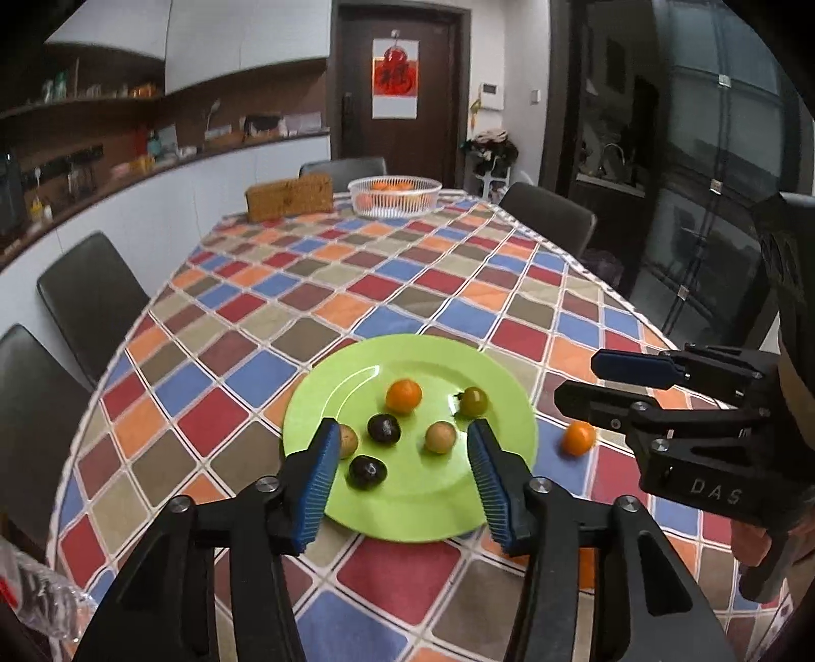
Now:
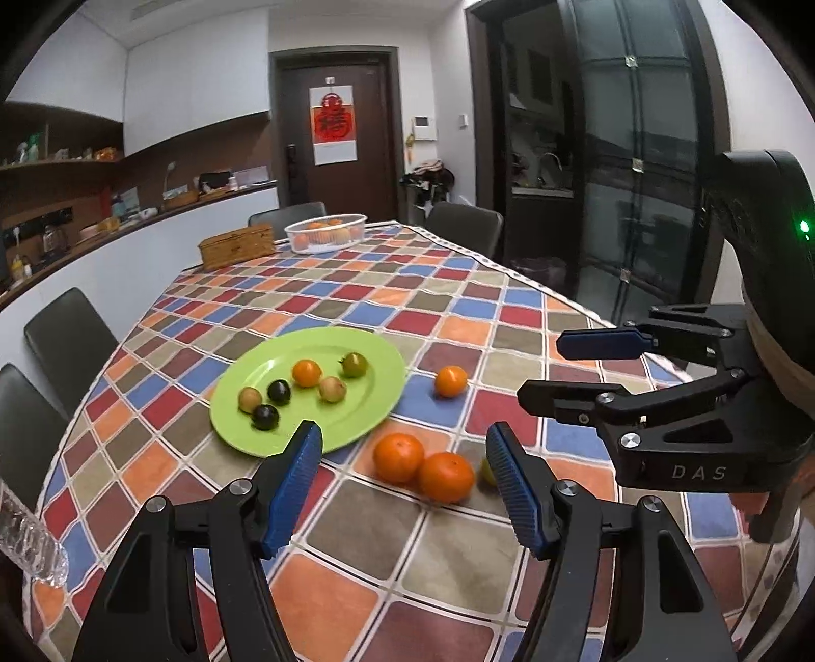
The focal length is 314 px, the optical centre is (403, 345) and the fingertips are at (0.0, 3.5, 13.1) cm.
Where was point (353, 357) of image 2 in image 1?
[474, 392]
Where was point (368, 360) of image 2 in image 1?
[489, 397]
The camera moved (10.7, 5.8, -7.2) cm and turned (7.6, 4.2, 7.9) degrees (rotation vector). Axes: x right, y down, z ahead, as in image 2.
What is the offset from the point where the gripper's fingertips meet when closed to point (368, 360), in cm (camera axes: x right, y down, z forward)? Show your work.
Same point in image 1: (489, 397)
Lens distortion: small
With the camera's turn undone = (489, 397) rotated by (-7.6, -4.2, -7.9) degrees = (476, 428)
Shift in x = 476 - 368 = 108 px
Pixels from centre = 476 - 403 = 73 px
Depth = (focal length * move right - pixels from centre * move ahead) / shift = (314 * 10.7 - 73 * (-7.2)) / 108 = (3359.8 - (-525.6)) / 108 = 3885.4 / 108 = 36.0 cm
Right of the camera = (x - centre x) * depth / focal length = (368 - 403) * 36.0 / 314 = -4.0 cm
Down from the camera = (y - centre y) * depth / focal length = (360 - 345) * 36.0 / 314 = 1.7 cm
Offset = (right, down, depth) - fingertips = (-4.0, 1.7, 36.0) - (0.0, 3.5, 13.1) = (-4.0, -1.8, 22.9) cm
Would the fingertips close on that exact spot? no
